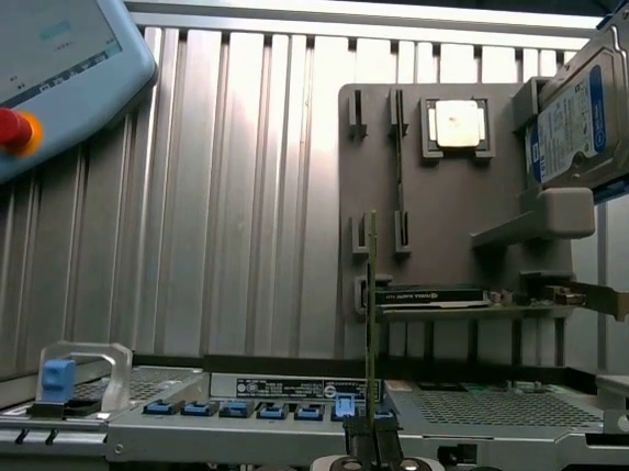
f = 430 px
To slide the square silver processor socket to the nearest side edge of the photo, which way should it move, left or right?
right

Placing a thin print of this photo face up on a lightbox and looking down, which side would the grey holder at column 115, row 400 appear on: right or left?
left

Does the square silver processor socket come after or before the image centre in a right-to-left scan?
before

